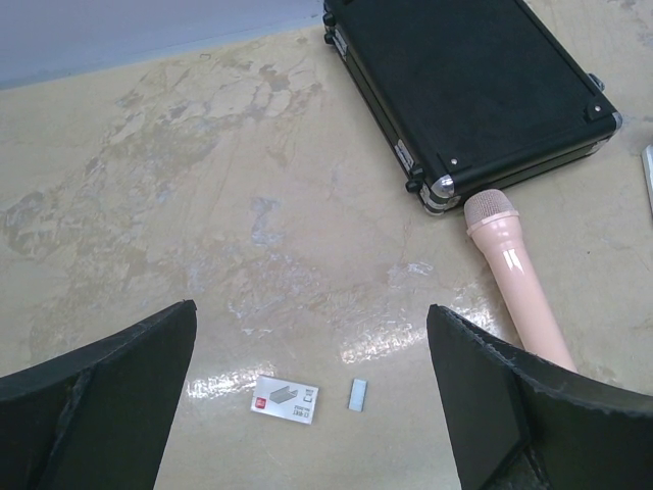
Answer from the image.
Operator: Could you figure out which of the black case and the small white box @ (289, 400) is farther away?
(A) the black case (B) the small white box
Robot: (A)
Operator: What is the length of the small white box @ (289, 400) at its widest or tallest, whichever is longer?
(A) 3 cm (B) 2 cm (C) 5 cm (D) 1 cm
Robot: (C)
Operator: With the gripper opened to 1 cm, will the small white box @ (289, 400) fit between the fingers?
(A) Yes (B) No
Robot: (B)
Operator: How far is the small white box @ (289, 400) to the black case @ (482, 104)?
(A) 60 cm (B) 110 cm (C) 18 cm (D) 33 cm
Robot: (D)
